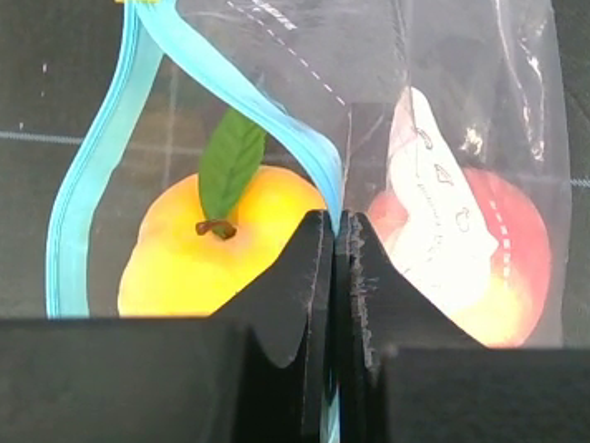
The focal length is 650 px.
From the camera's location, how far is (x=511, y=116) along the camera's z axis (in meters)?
0.269

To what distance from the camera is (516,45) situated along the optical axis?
26.8cm

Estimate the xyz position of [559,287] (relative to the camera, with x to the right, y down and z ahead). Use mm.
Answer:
(115, 29, 278)

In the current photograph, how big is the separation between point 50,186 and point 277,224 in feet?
0.621

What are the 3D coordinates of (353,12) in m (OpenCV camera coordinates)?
(0.026, -0.093, 0.280)

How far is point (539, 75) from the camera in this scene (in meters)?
0.268

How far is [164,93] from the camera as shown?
30.9 cm

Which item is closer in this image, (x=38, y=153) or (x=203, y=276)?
(x=203, y=276)

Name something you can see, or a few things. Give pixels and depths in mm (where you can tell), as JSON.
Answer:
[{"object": "small zip-top bag", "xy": [314, 7], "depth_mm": 285}, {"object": "clear bag", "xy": [362, 7]}]

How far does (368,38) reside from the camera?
0.279m

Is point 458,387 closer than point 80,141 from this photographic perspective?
Yes

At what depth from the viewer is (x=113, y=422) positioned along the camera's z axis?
0.033 metres

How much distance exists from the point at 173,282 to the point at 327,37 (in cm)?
15.3

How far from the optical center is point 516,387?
0.033 metres

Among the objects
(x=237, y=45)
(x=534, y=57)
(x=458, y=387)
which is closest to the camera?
(x=458, y=387)

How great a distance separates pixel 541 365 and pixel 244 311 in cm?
6.0

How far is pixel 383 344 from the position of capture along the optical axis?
7.7 cm

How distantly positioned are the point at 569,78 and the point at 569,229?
0.066m
